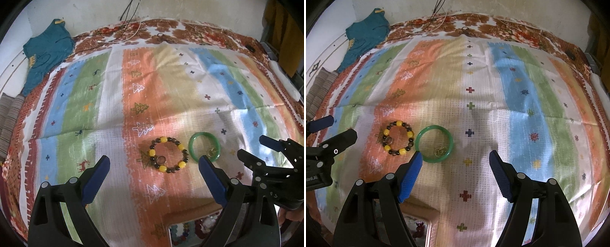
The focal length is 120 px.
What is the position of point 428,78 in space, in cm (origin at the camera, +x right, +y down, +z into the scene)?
(-8.1, -12.5, 29.6)

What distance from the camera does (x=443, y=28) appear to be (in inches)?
19.25

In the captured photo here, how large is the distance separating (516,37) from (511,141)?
0.628 meters

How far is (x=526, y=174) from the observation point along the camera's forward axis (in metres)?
0.178

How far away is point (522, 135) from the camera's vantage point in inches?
8.38

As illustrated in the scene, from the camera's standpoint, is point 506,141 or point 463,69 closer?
point 506,141

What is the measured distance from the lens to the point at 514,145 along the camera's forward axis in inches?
8.06

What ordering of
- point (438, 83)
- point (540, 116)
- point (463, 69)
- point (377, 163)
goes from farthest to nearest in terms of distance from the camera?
1. point (463, 69)
2. point (438, 83)
3. point (540, 116)
4. point (377, 163)

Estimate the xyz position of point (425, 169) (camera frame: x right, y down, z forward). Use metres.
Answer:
(-0.058, 0.082, 0.194)

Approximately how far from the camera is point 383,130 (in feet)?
0.755

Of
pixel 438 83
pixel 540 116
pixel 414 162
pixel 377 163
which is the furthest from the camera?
pixel 438 83

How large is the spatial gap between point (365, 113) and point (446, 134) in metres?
0.231

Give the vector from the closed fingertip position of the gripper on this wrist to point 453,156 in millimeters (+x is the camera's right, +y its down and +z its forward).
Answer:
(-9, 20, 74)

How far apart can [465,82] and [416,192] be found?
0.871ft

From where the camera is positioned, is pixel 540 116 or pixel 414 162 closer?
pixel 414 162

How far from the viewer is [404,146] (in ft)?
0.703

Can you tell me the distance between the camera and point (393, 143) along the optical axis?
0.217m

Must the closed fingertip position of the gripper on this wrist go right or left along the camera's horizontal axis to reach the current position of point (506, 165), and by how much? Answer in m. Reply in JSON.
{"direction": "right", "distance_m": 0.040}

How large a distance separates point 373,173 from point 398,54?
1.499 feet

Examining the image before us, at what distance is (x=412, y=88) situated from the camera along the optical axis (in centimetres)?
28.2

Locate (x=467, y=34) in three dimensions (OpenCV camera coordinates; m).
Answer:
(0.047, -0.454, 0.461)

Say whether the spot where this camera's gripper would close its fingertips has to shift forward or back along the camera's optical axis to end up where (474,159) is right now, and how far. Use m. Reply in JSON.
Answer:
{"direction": "forward", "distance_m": 0.065}

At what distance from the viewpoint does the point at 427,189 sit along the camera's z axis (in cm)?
17.6

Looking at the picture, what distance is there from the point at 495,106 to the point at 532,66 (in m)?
0.291

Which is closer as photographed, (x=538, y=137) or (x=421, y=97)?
(x=538, y=137)

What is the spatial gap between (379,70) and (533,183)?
52.2cm

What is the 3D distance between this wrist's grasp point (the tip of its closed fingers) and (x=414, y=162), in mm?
52
